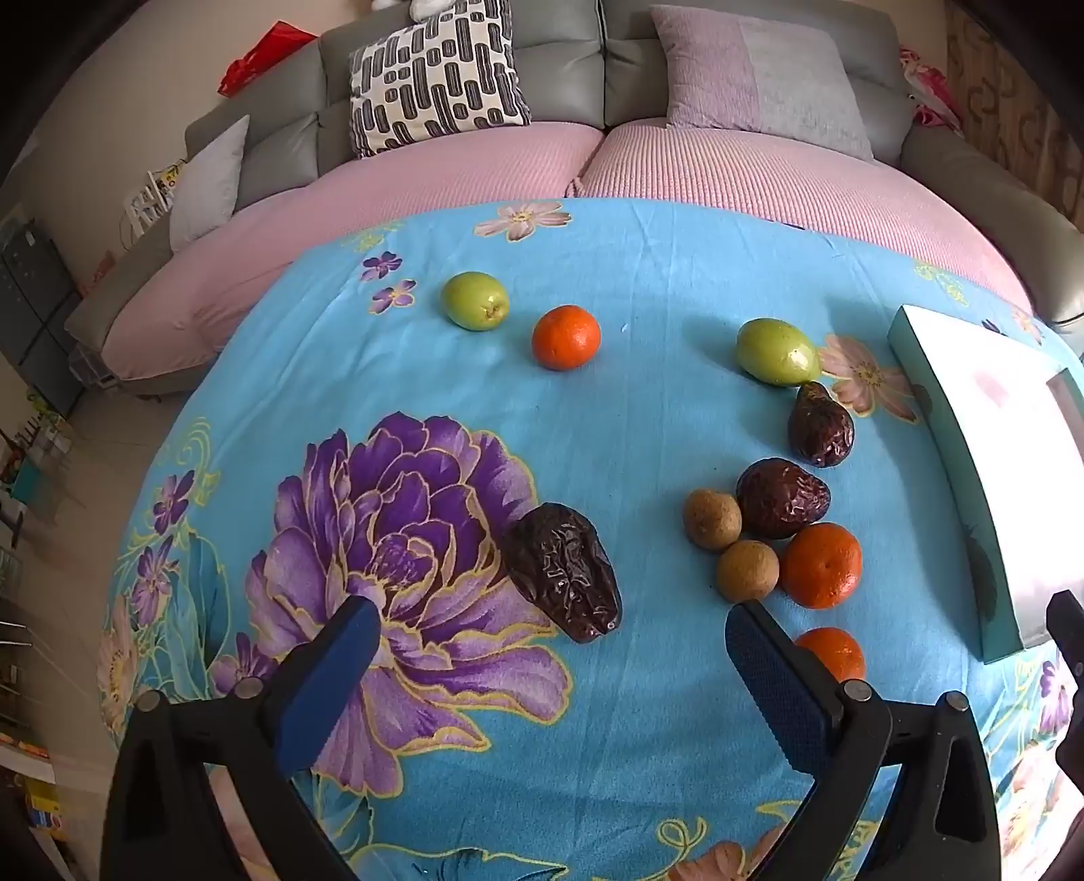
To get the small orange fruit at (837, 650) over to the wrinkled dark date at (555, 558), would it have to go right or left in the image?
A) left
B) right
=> A
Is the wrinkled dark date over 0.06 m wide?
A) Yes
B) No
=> B
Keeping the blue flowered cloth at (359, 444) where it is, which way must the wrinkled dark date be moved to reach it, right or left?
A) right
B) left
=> B
